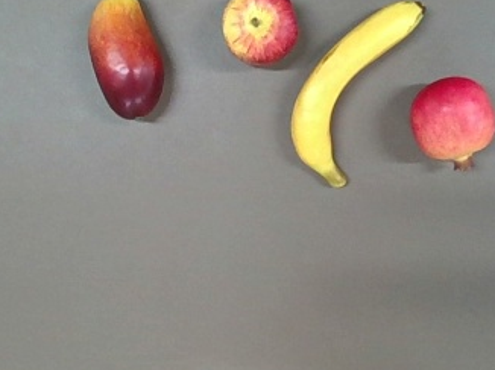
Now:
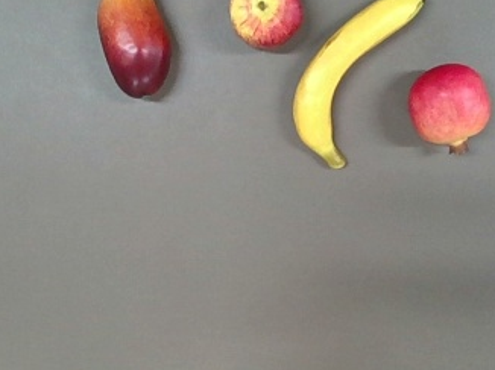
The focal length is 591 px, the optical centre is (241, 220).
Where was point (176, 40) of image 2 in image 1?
[169, 58]
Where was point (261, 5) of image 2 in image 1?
[255, 21]
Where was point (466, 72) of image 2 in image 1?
[469, 85]
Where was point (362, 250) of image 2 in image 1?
[366, 271]
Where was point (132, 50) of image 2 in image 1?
[124, 71]
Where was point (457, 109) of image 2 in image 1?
[461, 124]
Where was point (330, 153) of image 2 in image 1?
[330, 172]
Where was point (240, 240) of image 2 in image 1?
[240, 262]
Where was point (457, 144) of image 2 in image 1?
[462, 160]
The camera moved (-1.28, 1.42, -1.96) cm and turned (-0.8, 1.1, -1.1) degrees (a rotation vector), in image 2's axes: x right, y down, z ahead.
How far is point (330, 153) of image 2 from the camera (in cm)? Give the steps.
In image 1: (330, 172)
Lens distortion: small
Corrected for the turn = (330, 172) rotated by (0.8, -1.1, 1.1) degrees = (320, 165)
Shift in y = 165 - 153 = 12 px
Pixels from centre = 165 - 220 = -55 px
Depth = (focal length * move down - pixels from centre * move ahead) / shift = (591 * 1.42 - (-55) * (-1.96)) / 12 = (839.22 - 107.8) / 12 = 731.42 / 12 = 61.0 cm
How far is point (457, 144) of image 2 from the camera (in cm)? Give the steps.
In image 1: (462, 160)
Lens distortion: small
Corrected for the turn = (462, 160) rotated by (0.8, -1.1, 1.1) degrees = (451, 156)
Shift in y = 156 - 144 = 12 px
Pixels from centre = 156 - 220 = -64 px
Depth = (focal length * move down - pixels from centre * move ahead) / shift = (591 * 1.42 - (-64) * (-1.96)) / 12 = (839.22 - 125.44) / 12 = 713.78 / 12 = 59.5 cm
